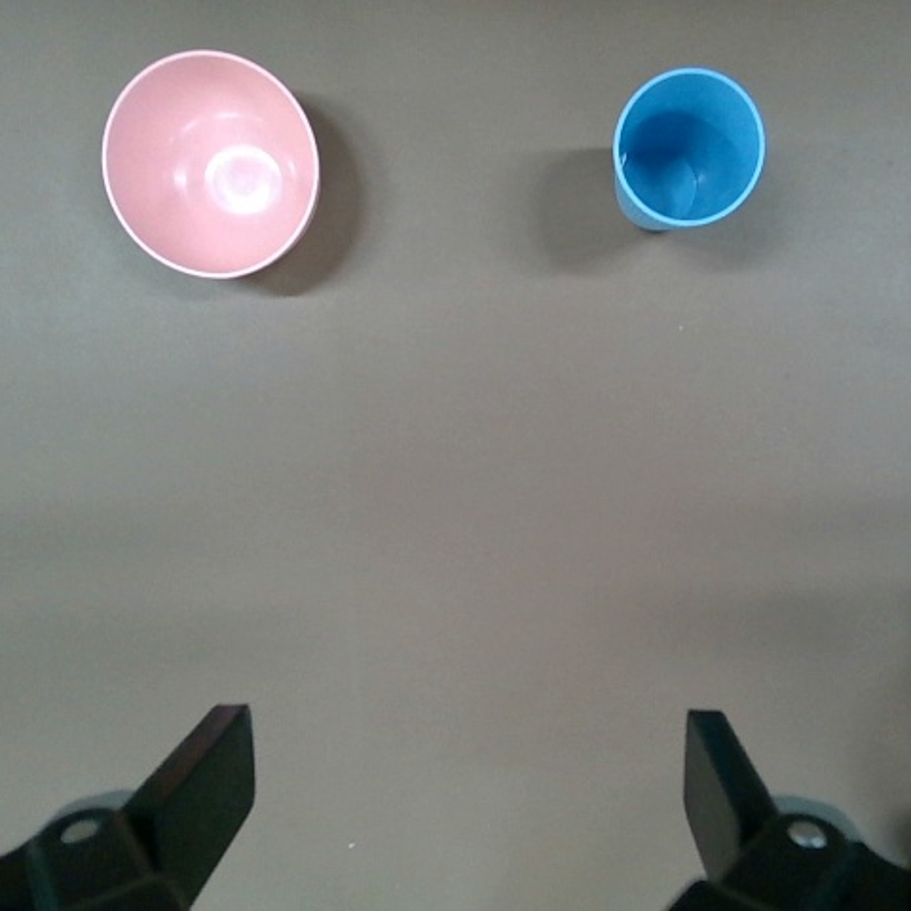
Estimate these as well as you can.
Measure the gap from the fingertips to the blue cup located at <691, 131>. Answer in inches. Use a full sentence.
From the end effector fingertips to the blue cup located at <691, 131> it is 16.5 inches.
